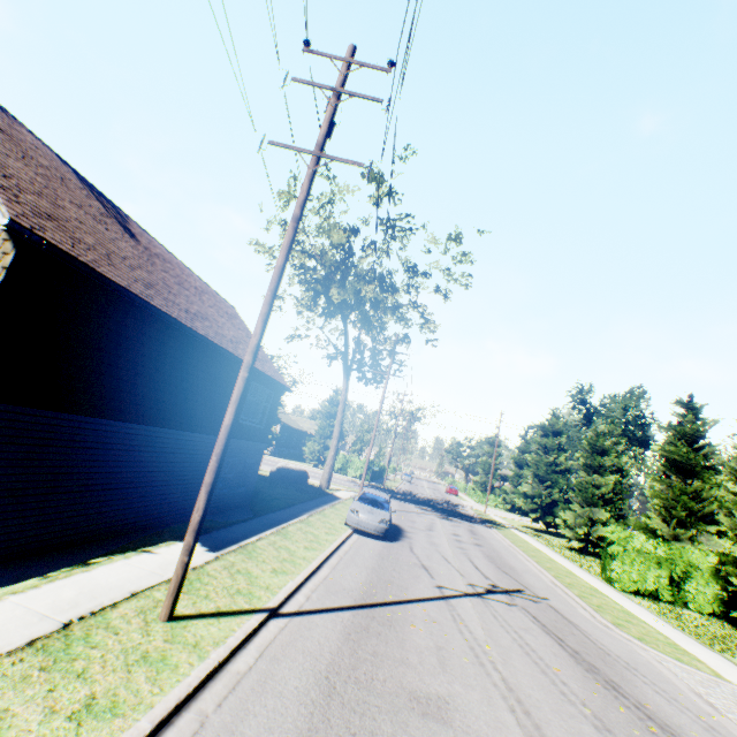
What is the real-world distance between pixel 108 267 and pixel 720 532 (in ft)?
109

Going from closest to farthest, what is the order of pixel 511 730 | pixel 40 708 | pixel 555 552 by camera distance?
pixel 40 708
pixel 511 730
pixel 555 552

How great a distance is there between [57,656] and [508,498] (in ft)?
195

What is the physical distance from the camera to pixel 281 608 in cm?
741

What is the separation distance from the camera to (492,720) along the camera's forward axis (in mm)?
5527

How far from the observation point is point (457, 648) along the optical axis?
7.53 metres

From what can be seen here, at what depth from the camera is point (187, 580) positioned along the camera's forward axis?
7305mm

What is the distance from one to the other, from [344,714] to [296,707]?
653mm

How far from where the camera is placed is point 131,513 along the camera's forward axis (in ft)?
39.3

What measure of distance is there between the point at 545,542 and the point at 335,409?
2776 cm

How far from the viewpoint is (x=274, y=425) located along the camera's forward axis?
166ft

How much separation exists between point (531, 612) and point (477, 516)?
27158 mm

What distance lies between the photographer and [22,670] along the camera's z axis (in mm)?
4148

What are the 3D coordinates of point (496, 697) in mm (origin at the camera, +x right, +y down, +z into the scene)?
(2145, 5493, 6156)

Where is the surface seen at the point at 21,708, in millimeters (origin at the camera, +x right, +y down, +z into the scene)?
(-3472, 3403, 3686)

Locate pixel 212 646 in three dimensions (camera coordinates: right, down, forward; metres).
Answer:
(-2.30, 4.10, 5.44)

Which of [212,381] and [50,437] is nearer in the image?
[50,437]

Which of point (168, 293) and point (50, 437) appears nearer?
point (50, 437)

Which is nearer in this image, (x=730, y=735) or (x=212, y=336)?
(x=730, y=735)

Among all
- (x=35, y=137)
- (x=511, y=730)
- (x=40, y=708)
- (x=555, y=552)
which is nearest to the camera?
(x=40, y=708)

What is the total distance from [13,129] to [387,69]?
416 inches

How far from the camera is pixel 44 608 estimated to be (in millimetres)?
5352

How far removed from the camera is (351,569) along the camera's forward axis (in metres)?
10.9
